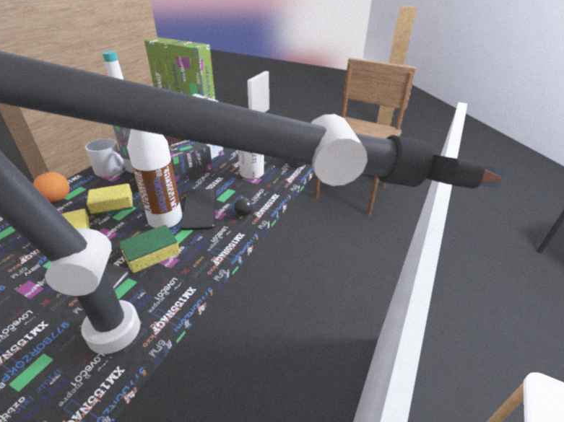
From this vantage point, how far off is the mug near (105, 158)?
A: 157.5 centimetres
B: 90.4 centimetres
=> B
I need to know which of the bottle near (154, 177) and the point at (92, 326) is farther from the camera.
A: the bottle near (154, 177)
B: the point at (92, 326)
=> A
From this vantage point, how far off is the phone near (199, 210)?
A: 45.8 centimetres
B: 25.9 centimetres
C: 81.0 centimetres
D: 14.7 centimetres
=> C
